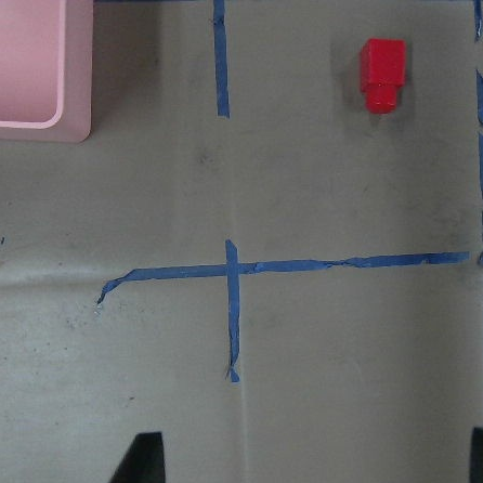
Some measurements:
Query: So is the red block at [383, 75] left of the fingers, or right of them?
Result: right
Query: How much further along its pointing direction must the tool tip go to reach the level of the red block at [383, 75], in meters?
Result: 0.284 m
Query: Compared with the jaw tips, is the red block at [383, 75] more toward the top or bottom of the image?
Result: top
